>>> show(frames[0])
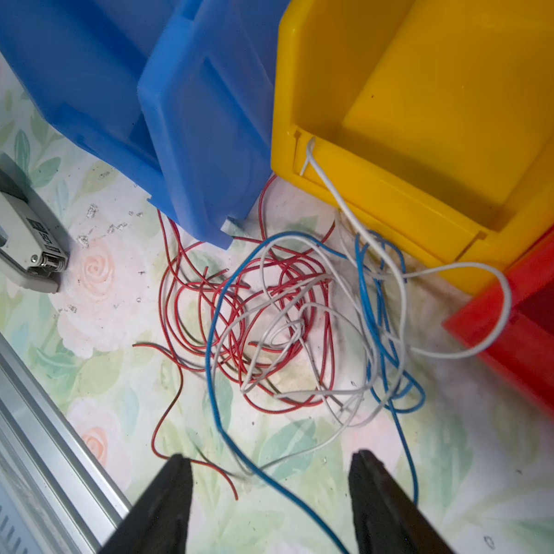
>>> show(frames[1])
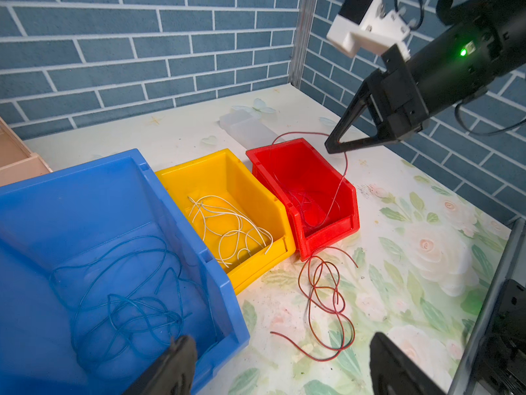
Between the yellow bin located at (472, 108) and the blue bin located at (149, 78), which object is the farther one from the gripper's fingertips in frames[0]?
yellow bin
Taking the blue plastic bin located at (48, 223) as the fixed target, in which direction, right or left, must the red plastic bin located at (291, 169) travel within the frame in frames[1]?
left
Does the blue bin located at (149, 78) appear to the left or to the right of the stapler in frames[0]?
right
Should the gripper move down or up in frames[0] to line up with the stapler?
up
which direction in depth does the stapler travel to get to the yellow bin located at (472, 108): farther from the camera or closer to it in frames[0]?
closer
